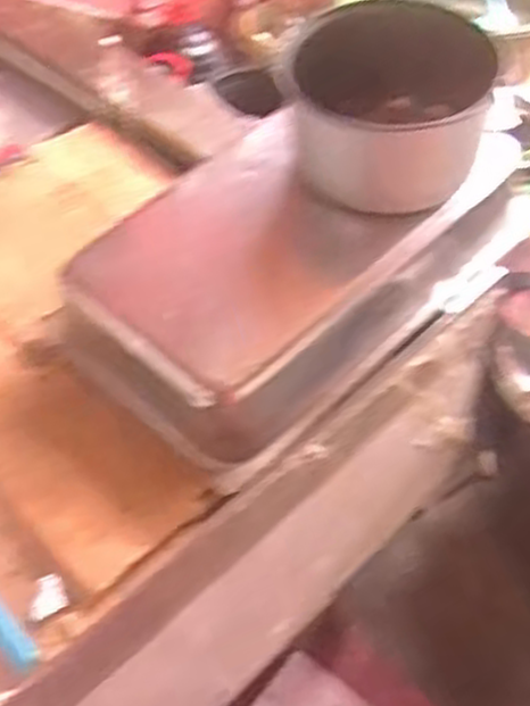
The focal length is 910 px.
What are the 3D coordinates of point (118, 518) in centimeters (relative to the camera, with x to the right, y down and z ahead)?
(-13.2, 15.0, 84.3)

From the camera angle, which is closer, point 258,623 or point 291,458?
point 291,458

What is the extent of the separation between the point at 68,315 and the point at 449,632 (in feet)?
2.866

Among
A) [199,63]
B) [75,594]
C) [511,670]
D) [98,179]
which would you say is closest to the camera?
[75,594]

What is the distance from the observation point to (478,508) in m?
1.564

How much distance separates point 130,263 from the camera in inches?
36.15

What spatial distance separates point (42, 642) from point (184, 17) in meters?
1.637

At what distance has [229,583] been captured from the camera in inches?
35.65

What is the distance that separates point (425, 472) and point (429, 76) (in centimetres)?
47.2

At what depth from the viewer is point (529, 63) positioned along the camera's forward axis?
2.355 metres

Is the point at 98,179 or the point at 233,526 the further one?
the point at 98,179

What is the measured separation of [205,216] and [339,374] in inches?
8.50

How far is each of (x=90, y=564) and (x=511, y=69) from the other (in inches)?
76.62

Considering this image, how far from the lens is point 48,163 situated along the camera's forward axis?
46.16 inches

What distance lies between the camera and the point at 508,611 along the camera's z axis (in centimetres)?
147.4

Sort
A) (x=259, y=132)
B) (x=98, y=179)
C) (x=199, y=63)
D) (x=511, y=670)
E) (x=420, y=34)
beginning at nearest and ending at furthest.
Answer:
(x=420, y=34) → (x=259, y=132) → (x=98, y=179) → (x=511, y=670) → (x=199, y=63)

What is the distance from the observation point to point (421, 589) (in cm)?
154.4

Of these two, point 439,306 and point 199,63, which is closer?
point 439,306

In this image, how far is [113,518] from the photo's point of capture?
843 millimetres

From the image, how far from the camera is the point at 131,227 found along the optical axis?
3.123 ft

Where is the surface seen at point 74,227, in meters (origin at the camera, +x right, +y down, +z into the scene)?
(-0.226, -0.149, 1.094)

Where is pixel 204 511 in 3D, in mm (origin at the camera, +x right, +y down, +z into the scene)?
(-56, 146, 856)

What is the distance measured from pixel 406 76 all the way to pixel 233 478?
0.462 metres
